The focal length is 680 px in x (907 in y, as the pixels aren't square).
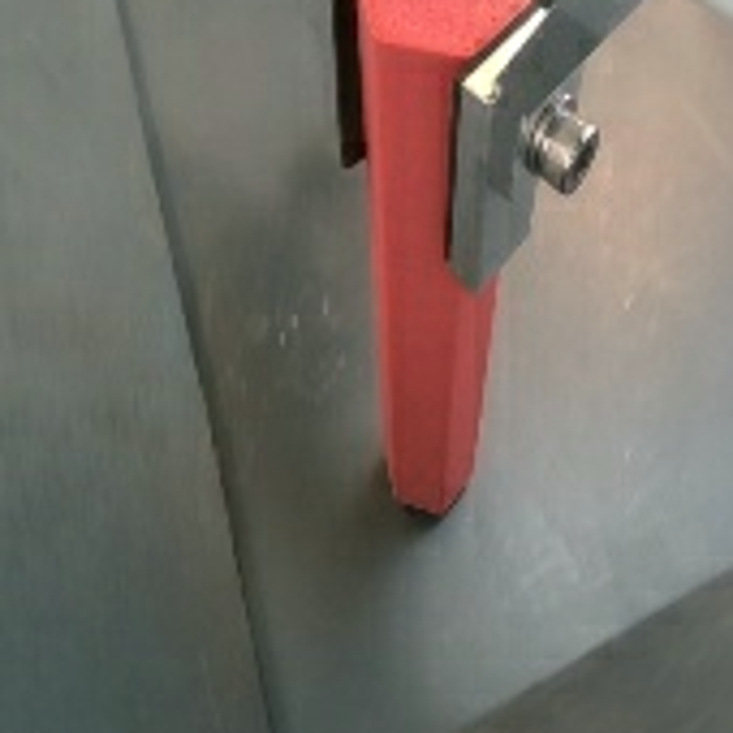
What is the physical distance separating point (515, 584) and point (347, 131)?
0.462 feet

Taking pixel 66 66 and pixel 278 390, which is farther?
pixel 66 66

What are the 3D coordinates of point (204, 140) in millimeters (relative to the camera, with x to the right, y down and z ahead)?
(-76, -81, 317)

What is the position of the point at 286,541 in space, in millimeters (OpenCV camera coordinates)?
(-28, 46, 242)

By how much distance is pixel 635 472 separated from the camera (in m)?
0.246

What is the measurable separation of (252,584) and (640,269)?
0.183m

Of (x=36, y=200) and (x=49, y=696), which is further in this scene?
(x=36, y=200)

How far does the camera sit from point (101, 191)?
0.266m

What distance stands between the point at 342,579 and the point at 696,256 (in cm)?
18.1

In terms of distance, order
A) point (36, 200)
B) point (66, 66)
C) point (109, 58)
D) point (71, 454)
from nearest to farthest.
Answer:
1. point (71, 454)
2. point (36, 200)
3. point (66, 66)
4. point (109, 58)

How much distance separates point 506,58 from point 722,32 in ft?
0.968

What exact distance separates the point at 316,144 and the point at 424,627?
17.2cm

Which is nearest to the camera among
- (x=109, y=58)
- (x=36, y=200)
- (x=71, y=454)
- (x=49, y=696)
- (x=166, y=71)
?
(x=49, y=696)

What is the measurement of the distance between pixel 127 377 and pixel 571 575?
161 millimetres

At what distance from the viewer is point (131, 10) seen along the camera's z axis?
0.356m

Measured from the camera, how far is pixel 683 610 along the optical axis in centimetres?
21.8

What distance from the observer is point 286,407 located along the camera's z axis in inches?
10.30

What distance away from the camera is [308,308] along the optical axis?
279mm

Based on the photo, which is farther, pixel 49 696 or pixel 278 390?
pixel 278 390

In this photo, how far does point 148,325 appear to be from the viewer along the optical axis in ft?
0.821

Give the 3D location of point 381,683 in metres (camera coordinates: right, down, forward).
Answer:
(0.005, 0.077, 0.223)

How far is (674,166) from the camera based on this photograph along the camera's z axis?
302mm

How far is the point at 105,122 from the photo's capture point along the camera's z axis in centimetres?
28.9
